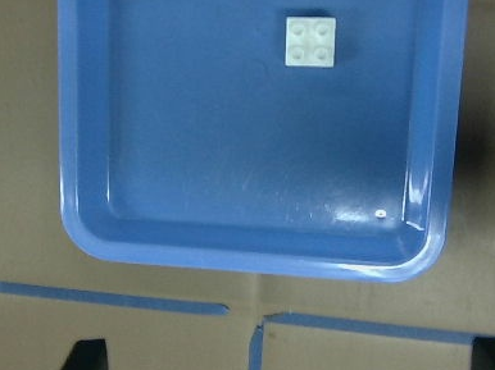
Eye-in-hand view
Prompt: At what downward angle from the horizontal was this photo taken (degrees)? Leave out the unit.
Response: 74

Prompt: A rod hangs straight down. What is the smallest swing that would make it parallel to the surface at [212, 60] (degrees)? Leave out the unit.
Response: 90

